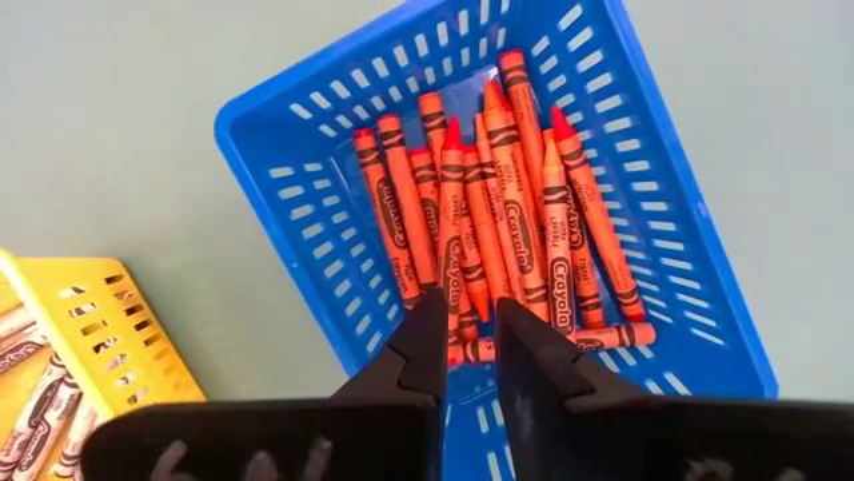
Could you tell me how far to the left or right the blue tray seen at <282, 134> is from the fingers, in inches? Left by 2.3 inches
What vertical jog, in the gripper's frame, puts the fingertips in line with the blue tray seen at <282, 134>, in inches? Up by 1.6 inches
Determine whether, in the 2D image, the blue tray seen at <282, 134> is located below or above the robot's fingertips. Above
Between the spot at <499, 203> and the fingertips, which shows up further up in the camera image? The spot at <499, 203>
